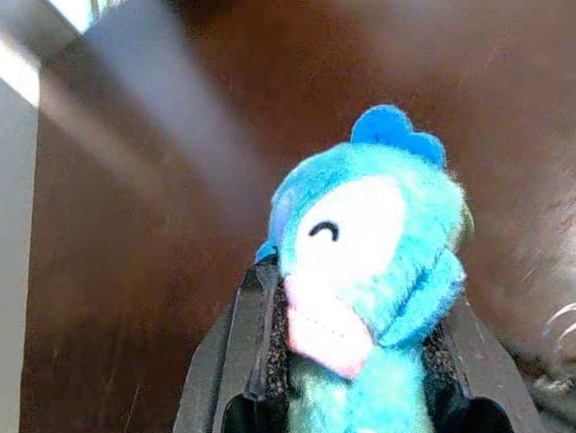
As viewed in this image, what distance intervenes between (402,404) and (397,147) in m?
0.06

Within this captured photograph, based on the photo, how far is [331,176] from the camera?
3.59 inches

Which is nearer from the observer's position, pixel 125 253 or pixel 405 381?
pixel 405 381

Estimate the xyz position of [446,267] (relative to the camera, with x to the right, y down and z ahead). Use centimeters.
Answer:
(2.9, 0.9, 7.6)

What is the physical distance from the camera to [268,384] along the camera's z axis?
6.8 centimetres

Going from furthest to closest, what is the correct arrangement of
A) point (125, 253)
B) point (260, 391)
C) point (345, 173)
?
1. point (125, 253)
2. point (345, 173)
3. point (260, 391)

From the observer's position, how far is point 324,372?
0.07 metres

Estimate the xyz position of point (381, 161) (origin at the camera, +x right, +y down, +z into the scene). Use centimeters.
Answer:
(2.0, -1.2, 8.9)

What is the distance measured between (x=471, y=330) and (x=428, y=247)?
0.02 meters

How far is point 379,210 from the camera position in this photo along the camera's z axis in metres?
0.08

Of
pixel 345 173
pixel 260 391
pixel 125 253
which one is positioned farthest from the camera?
pixel 125 253

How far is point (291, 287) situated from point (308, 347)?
1.3 centimetres

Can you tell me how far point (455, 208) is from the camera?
8.3 cm

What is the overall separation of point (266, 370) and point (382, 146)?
0.06 metres

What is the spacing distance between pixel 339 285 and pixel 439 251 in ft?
0.07

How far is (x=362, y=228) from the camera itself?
0.08 metres

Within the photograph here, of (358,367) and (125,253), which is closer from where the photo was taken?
(358,367)

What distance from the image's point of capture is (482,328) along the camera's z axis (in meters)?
0.08

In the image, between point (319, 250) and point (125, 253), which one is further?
point (125, 253)

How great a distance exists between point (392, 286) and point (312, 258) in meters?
0.02

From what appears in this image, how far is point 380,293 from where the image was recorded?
0.243 feet

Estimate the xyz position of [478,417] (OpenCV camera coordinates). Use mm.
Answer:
(31, 33, 67)

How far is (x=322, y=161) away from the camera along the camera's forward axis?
9.7 centimetres
